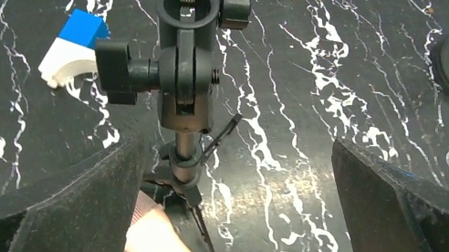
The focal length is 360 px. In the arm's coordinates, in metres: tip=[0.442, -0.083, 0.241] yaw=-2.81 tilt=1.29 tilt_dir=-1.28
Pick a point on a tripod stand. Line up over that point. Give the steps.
Tripod stand: pixel (197, 1)
Going straight down, the gripper lands at: (204, 211)
Error right in the image ≈ -0.021 m
Error up in the image ≈ 0.038 m
Image right, in the arm's axes = (cos(yaw), sin(yaw)) = (cos(-2.81), sin(-2.81)) = (-0.946, -0.326)
Image up, in the arm's axes = (-sin(yaw), cos(yaw)) = (0.326, -0.946)
Move = error right × image right + error up × image up = -0.021 × (-0.946, -0.326) + 0.038 × (0.326, -0.946) = (0.032, -0.029) m
New position = tip + move = (0.442, -0.083) + (0.032, -0.029) = (0.474, -0.112) m
Distance to move = √(0.032² + (-0.029)²) = 0.043 m
Lined up before moving (within 0.02 m)? 0.043 ≥ 0.02, so no
